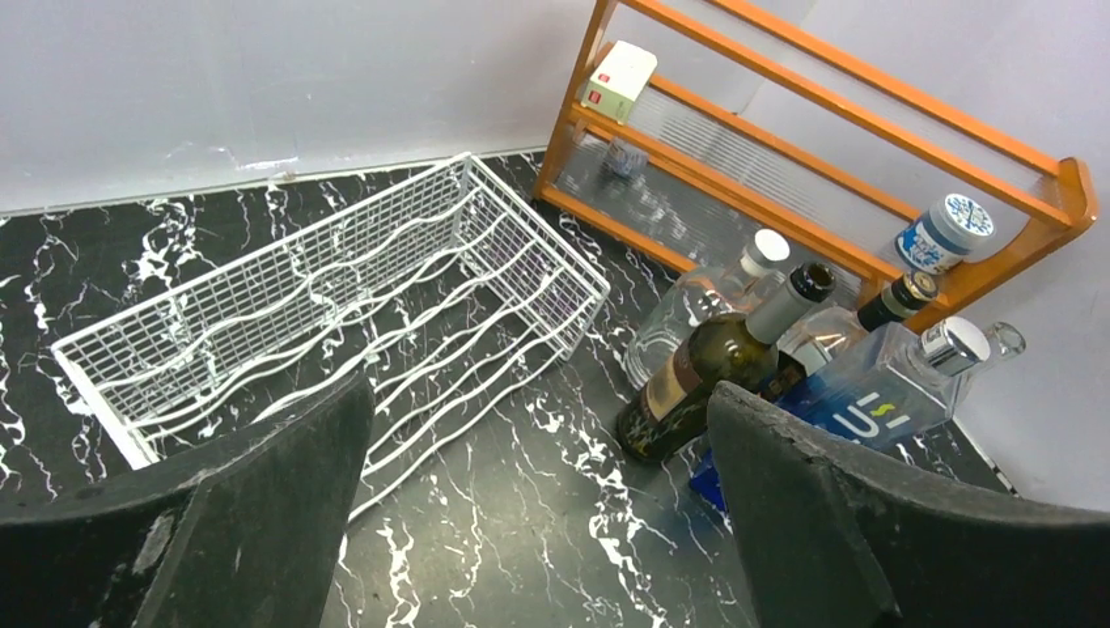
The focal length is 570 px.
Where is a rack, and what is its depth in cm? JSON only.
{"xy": [723, 151], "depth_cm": 69.8}
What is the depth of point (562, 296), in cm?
68.5
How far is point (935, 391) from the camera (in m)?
0.369
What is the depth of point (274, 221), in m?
0.639
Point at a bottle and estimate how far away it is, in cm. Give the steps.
Pixel: (729, 352)
Edges: (697, 327), (754, 389)
Size in the image = sqrt((754 - 697)^2 + (389 - 327)^2) = 84 px
Physical size ≈ 6.7 cm
Depth = focal length * physical size / size in the image = 570 * 6.7 / 84 = 45.5 cm
